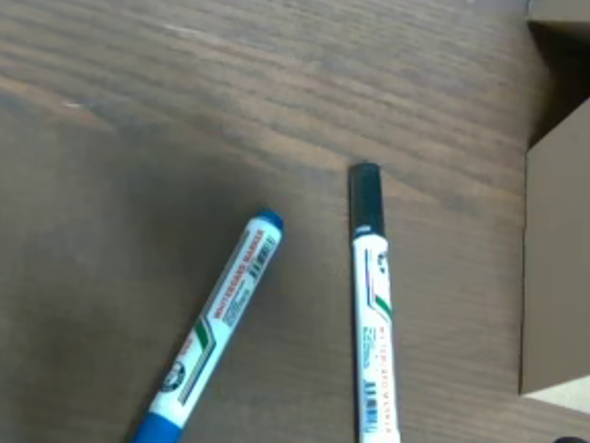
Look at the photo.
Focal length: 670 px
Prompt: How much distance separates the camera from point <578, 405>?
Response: Approx. 305mm

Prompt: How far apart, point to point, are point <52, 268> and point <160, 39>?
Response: Approx. 134mm

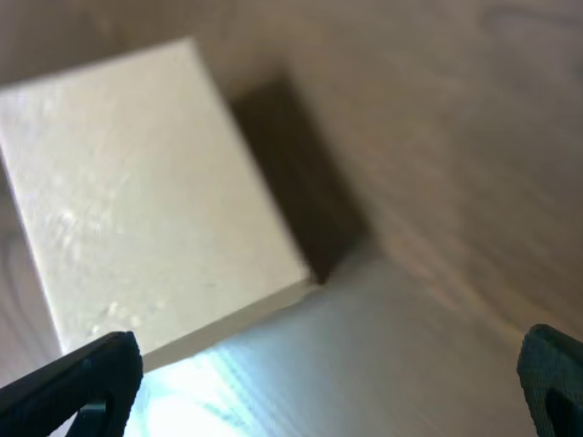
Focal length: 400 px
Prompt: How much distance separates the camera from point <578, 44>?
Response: Approx. 336mm

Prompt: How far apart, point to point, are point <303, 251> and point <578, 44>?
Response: Approx. 316mm

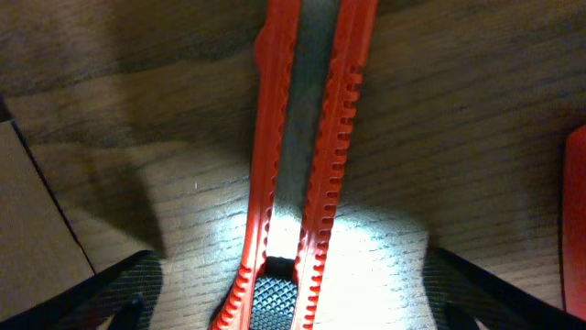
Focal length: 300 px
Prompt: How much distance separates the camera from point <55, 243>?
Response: Approx. 105mm

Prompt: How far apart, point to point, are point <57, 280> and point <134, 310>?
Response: Approx. 53mm

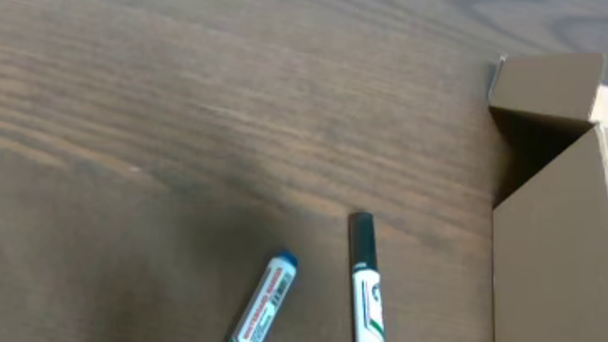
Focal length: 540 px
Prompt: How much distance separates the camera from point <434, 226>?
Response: Approx. 358mm

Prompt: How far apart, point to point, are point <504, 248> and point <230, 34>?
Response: Approx. 240mm

